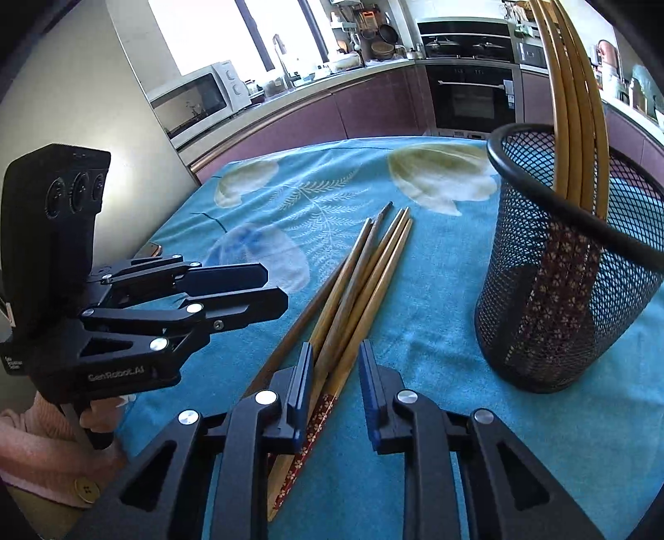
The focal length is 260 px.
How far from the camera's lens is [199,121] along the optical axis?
64.8 centimetres

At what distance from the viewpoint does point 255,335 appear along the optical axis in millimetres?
165

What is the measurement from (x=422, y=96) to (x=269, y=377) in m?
2.389

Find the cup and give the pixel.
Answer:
(569,299)

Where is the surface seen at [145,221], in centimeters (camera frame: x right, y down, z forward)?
(-37.1, -13.0, 39.2)

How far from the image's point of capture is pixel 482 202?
178mm

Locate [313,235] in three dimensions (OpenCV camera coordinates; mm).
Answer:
(-17, -44, 214)

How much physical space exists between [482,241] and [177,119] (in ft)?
2.991

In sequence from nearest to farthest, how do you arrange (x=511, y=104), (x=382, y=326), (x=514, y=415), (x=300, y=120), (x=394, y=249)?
1. (x=514, y=415)
2. (x=382, y=326)
3. (x=394, y=249)
4. (x=300, y=120)
5. (x=511, y=104)

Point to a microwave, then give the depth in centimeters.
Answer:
(195,100), 59.9 centimeters

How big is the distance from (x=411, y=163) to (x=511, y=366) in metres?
0.220

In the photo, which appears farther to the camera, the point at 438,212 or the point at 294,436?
the point at 438,212

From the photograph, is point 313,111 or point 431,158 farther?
point 313,111

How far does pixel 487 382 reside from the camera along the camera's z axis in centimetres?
10.2

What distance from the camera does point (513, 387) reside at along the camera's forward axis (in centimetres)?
9.4

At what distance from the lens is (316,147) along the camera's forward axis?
0.320 m

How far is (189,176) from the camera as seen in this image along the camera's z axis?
0.459m

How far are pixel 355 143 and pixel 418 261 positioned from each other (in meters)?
0.213

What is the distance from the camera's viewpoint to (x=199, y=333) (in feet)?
0.313
